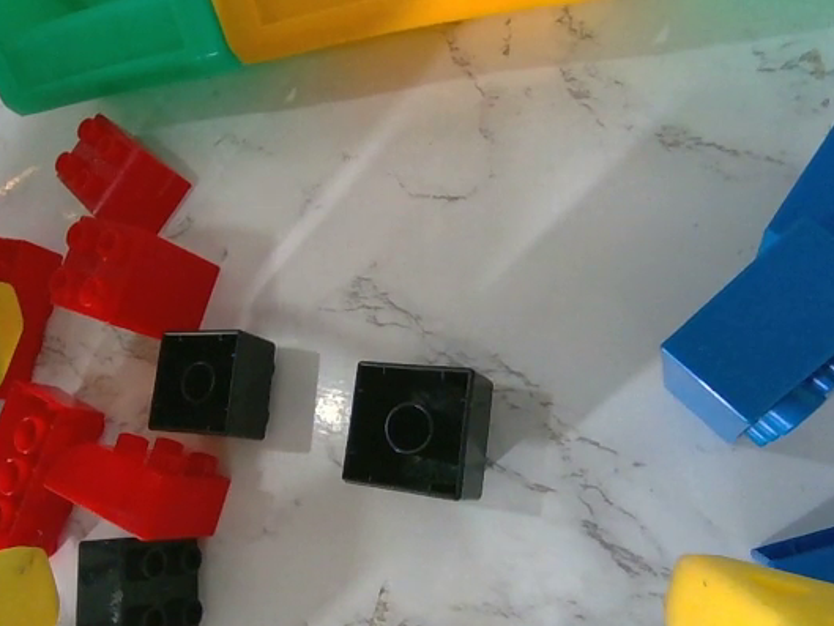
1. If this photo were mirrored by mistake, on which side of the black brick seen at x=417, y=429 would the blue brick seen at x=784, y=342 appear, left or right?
left
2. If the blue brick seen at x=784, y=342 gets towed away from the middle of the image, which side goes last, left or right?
left
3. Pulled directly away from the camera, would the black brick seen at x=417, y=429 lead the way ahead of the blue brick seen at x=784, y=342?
yes
